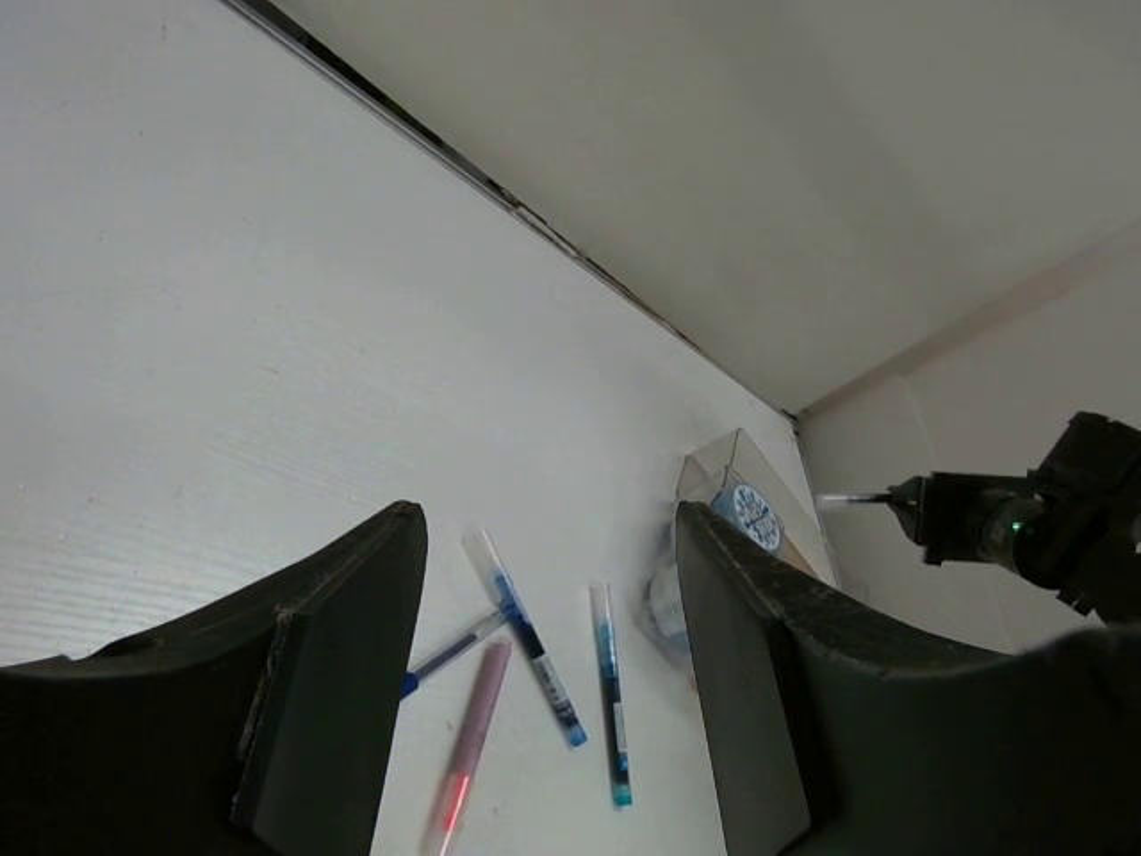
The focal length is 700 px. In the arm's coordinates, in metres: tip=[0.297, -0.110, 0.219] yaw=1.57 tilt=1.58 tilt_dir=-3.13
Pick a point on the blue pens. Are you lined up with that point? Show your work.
Blue pens: pixel (535, 660)
Where the gripper would land if lowered vertically: (163, 731)
Error right in the image ~ 0.186 m
Error up in the image ~ 0.082 m
Image right, in the arm's axes = (cos(yaw), sin(yaw)) = (cos(1.57), sin(1.57)) = (0.001, 1.000)
Image up, in the arm's axes = (-sin(yaw), cos(yaw)) = (-1.000, 0.001)
Move = error right * image right + error up * image up = 0.186 * (0.001, 1.000) + 0.082 * (-1.000, 0.001) = (-0.082, 0.186) m
Goal = tip + move = (0.297, -0.110) + (-0.082, 0.186) = (0.215, 0.076) m
Length of the move = sqrt((-0.082)**2 + 0.186**2) = 0.203 m
Lined up (within 0.02 m)? 0.203 >= 0.02, so no
